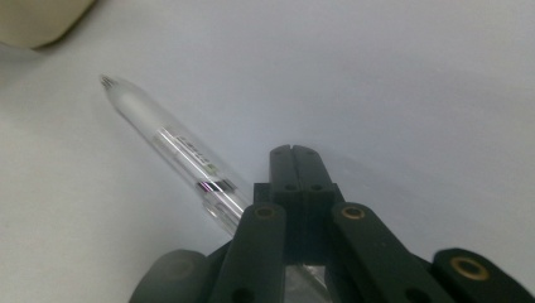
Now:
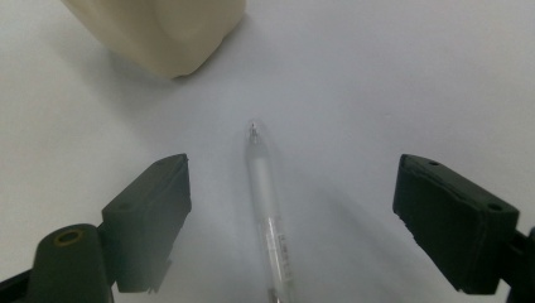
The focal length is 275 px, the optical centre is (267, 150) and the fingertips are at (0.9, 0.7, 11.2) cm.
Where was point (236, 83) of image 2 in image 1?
[106, 42]
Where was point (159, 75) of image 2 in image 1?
[19, 45]
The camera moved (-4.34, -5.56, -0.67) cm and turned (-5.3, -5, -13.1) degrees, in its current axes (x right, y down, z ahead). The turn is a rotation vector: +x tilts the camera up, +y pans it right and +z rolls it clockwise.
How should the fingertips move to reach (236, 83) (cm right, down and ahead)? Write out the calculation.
In image 1: (106, 42)
Lens distortion: small
Without the rotation = (106, 42) rotated by (5.3, 5, 13.1) degrees = (161, -15)
Disparity in y = -15 − 83 = -98 px
Pixels from centre = -15 − 150 = -165 px
Depth = (focal length × move down − pixels from centre × move ahead) / disparity = (275 × (-5.56) − (-165) × (-0.67)) / (-98) = (-1529 − 110.55) / (-98) = -1639.55 / (-98) = 16.7 cm
Right of the camera = (x − centre x) × depth / focal length = (236 − 267) × 16.7 / 275 = -1.9 cm
Down from the camera = (y − centre y) × depth / focal length = (83 − 150) × 16.7 / 275 = -4.1 cm
From the fingertips = (right, down, depth) − fingertips = (-1.9, -4.1, 16.7) − (0.9, 0.7, 11.2) = (-2.8, -4.8, 5.5) cm
If I closed now, would that point be between the fingertips? no
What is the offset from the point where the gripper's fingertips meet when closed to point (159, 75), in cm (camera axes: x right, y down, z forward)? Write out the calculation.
In image 1: (19, 45)
Lens distortion: small
Without the rotation = (19, 45) rotated by (5.3, 5, 13.1) degrees = (80, -27)
Disparity in y = -27 − 75 = -102 px
Pixels from centre = -27 − 150 = -177 px
Depth = (focal length × move down − pixels from centre × move ahead) / disparity = (275 × (-5.56) − (-177) × (-0.67)) / (-102) = (-1529 − 118.59) / (-102) = -1647.59 / (-102) = 16.2 cm
Right of the camera = (x − centre x) × depth / focal length = (159 − 267) × 16.2 / 275 = -6.4 cm
Down from the camera = (y − centre y) × depth / focal length = (75 − 150) × 16.2 / 275 = -4.4 cm
From the fingertips = (right, down, depth) − fingertips = (-6.4, -4.4, 16.2) − (0.9, 0.7, 11.2) = (-7.3, -5.1, 5.0) cm
If I closed now, would that point be between the fingertips? no
